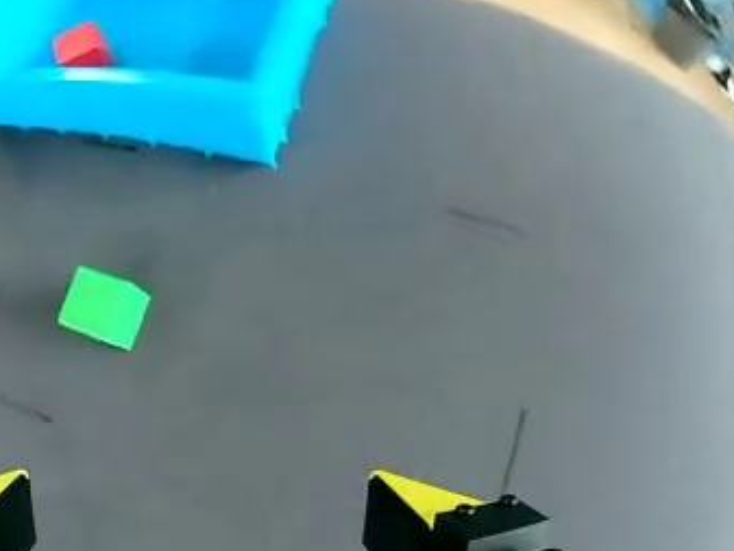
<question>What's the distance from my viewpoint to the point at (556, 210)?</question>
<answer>about 25.1 cm</answer>
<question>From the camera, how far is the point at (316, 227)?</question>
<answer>about 23.4 cm</answer>
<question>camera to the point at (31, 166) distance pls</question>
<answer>about 23.2 cm</answer>
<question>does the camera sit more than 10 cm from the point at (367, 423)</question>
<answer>yes</answer>
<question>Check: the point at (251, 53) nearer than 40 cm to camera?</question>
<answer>yes</answer>
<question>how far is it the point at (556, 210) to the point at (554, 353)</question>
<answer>about 8.0 cm</answer>
